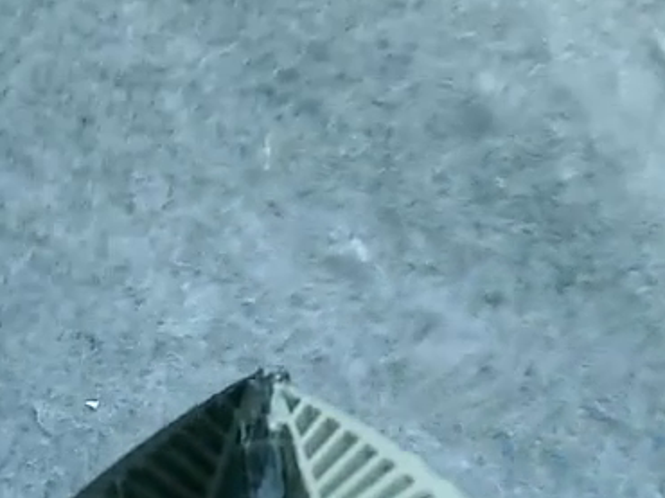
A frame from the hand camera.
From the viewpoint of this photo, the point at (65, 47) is 0.20 m away.
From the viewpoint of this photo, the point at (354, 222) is 0.19 m away.
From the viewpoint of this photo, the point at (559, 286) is 0.19 m away.
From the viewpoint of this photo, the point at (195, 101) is 0.19 m away.
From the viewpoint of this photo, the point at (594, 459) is 0.20 m away.
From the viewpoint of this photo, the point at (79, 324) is 0.20 m away.
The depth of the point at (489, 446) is 0.20 m.
